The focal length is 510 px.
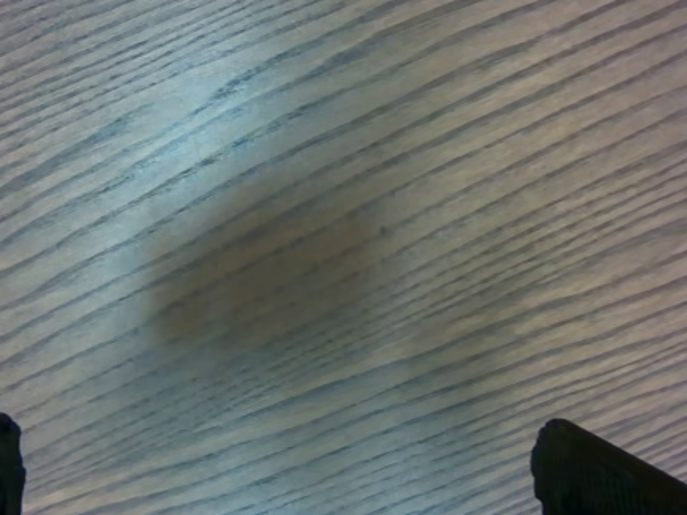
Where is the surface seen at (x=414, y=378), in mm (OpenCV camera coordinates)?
(27, 48, 206)

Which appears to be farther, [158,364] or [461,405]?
[461,405]

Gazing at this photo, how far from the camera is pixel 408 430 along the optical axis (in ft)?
0.687

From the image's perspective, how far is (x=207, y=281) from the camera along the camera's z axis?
0.187 metres

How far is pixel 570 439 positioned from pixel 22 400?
0.612ft

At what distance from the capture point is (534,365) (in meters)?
0.214

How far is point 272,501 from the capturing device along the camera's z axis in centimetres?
20.5

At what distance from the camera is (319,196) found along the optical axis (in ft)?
0.619

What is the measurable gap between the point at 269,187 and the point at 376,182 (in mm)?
40

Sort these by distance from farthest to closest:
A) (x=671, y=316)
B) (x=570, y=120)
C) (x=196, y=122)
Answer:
(x=671, y=316) > (x=570, y=120) > (x=196, y=122)

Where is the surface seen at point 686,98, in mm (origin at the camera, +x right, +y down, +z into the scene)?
(128, -60, 206)

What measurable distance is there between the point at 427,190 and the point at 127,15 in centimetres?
12.3

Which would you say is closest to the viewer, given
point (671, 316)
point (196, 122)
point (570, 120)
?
point (196, 122)

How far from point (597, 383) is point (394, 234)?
106 millimetres

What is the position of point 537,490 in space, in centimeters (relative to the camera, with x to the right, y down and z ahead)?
(3.6, 4.4, 10.1)

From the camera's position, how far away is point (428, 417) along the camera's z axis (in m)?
0.210

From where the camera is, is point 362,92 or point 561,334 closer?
point 362,92

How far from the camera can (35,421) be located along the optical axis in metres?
0.185

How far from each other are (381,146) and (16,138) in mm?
130

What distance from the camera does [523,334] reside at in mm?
211

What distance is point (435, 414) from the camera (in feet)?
0.690

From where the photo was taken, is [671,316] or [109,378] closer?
[109,378]

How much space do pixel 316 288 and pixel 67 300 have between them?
9.3 cm
